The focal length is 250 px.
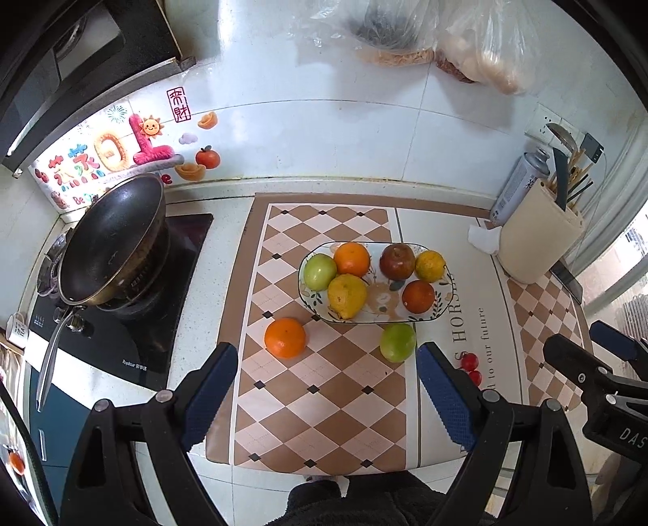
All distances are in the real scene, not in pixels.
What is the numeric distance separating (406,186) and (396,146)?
10.9cm

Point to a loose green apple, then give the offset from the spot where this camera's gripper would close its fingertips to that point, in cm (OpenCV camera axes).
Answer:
[398,342], offset (10.5, 6.3, 20.9)

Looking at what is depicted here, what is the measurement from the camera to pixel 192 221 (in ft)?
1.711

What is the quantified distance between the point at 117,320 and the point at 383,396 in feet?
1.775

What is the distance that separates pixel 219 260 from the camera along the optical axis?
468mm

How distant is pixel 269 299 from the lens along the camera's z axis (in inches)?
16.82

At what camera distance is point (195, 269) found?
45.8cm

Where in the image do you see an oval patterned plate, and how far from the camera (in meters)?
[440, 310], 0.390 meters

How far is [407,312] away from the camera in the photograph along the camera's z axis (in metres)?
0.402

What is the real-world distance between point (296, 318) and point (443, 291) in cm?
26.7

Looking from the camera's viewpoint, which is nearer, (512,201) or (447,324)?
(447,324)

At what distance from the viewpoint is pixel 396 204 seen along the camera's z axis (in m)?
0.555

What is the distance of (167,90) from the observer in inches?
12.17

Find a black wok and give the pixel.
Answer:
(111, 243)

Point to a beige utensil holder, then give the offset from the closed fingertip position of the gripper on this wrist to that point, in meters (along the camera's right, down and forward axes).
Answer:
[538,239], offset (0.421, -0.105, 0.223)

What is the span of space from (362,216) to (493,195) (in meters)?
0.376

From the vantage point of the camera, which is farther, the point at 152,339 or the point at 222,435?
the point at 152,339

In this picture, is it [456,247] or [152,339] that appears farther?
[456,247]

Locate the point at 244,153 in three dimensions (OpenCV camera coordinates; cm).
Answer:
(-17.8, -26.5, 47.2)

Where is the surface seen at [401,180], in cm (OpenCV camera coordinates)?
(17.7, -22.1, 53.3)

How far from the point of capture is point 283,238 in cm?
49.6
